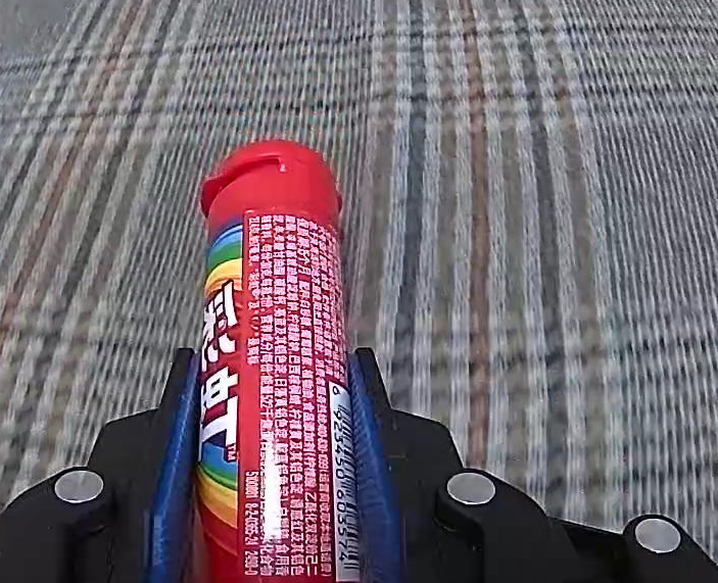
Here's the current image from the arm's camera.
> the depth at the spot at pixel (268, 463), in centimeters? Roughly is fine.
10 cm
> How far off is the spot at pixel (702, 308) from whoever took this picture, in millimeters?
132 mm
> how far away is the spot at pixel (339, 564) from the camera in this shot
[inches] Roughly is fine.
4 in
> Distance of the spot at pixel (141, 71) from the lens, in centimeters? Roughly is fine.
19 cm
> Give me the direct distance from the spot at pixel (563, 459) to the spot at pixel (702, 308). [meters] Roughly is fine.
0.05 m
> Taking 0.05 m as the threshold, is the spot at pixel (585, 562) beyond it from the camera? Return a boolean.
true
